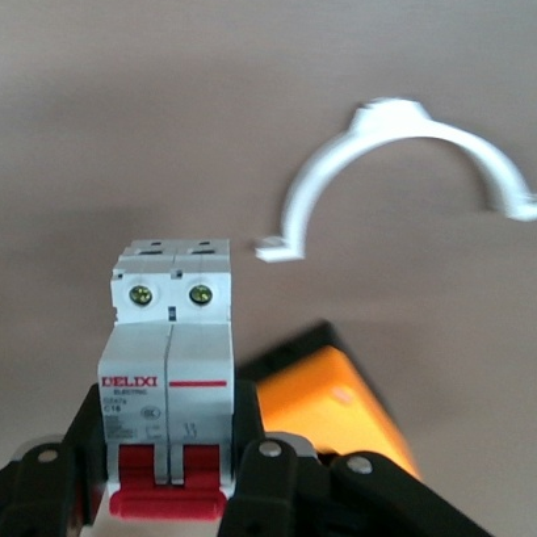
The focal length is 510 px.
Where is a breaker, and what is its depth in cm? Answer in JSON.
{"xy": [166, 372], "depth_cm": 13.3}
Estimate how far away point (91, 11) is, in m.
0.256
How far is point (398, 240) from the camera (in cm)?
28.6
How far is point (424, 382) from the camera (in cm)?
31.8
